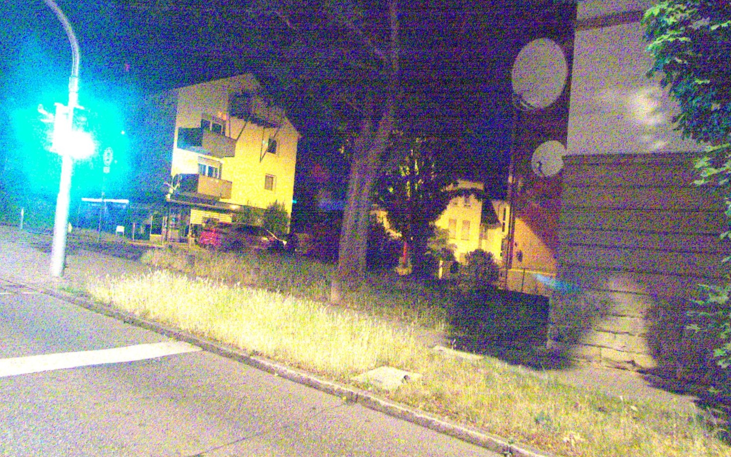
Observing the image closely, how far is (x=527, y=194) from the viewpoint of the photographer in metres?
21.5

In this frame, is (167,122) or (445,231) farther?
(445,231)

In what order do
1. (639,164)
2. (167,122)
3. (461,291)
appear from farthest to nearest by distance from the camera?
(167,122) > (461,291) > (639,164)

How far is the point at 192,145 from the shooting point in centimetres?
3019

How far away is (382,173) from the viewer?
12307 millimetres

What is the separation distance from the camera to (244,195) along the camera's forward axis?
34597mm

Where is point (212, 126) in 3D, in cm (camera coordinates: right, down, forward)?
(-1000, -645, 3241)

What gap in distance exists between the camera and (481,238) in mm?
43275

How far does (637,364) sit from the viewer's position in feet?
21.2

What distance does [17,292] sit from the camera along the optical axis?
7.85 meters

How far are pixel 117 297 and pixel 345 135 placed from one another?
17.2 meters

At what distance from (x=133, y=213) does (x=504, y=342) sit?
30084mm

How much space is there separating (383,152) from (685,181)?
6.75 meters

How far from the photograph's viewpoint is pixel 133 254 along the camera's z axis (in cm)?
1460

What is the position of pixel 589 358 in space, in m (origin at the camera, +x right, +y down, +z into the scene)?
(3.25, 1.82, 6.82)

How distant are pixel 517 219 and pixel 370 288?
12.6 m

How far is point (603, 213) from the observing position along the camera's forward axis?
6.89 meters

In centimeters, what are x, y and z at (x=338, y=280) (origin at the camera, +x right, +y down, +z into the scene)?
(-54, 105, 1006)

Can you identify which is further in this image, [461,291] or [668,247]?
[461,291]

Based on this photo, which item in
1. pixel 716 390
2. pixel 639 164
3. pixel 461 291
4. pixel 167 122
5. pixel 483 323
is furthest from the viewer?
pixel 167 122

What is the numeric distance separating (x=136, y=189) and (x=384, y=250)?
18.8 metres

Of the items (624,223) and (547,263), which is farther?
(547,263)

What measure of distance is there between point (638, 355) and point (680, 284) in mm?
1087
